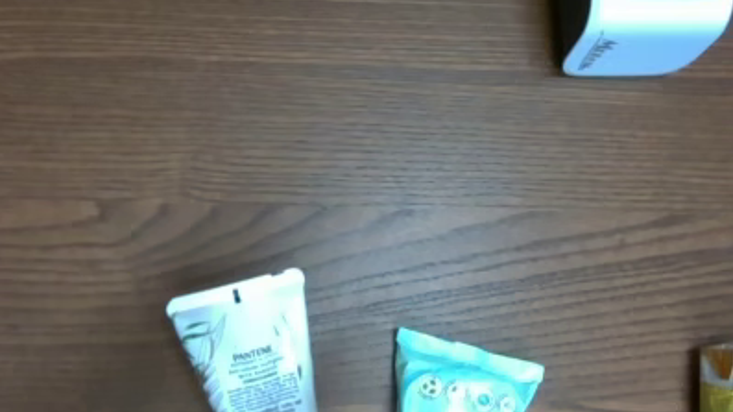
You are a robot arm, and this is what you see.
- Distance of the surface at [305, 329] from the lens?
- 339 millimeters.
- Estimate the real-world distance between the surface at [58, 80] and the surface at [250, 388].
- 216 millimeters.
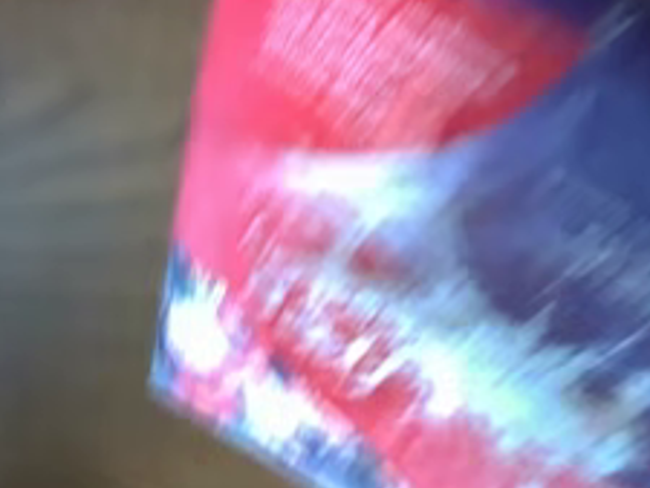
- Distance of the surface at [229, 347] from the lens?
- 184 millimeters.
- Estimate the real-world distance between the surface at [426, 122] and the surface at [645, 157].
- 34 millimeters.
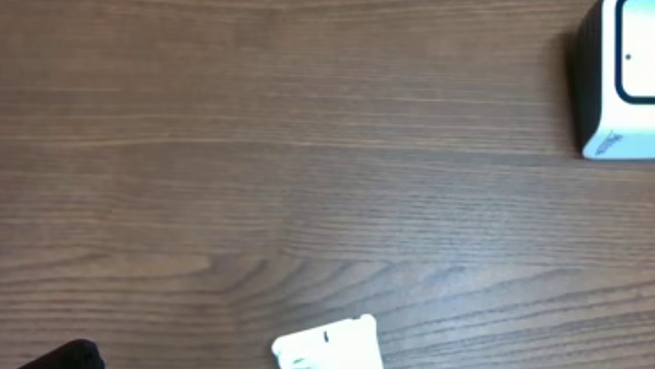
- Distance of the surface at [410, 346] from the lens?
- 416 millimeters.
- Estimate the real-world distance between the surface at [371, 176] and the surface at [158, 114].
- 172 millimeters.
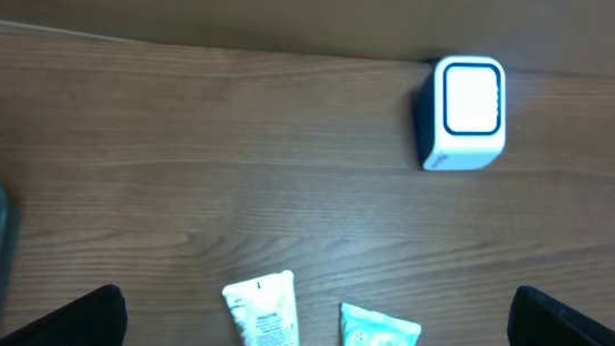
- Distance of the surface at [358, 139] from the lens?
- 482 millimeters.
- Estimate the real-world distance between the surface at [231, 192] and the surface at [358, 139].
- 177 millimeters.
